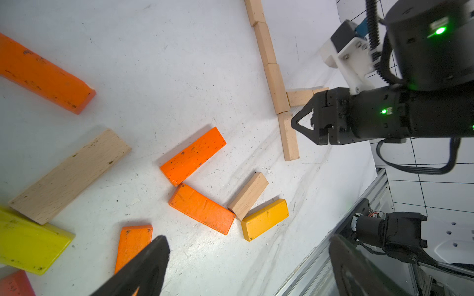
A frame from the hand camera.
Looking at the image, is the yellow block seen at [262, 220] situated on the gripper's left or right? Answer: I'd say right.
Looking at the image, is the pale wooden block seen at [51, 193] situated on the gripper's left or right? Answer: I'd say left.
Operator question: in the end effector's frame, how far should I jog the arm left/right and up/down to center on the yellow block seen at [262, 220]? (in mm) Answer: Move 30 mm right and 128 mm down.
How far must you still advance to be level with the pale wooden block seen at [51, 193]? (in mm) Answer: Looks like 51 mm.
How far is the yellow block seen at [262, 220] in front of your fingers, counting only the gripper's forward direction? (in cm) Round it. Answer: I'd say 13 cm.
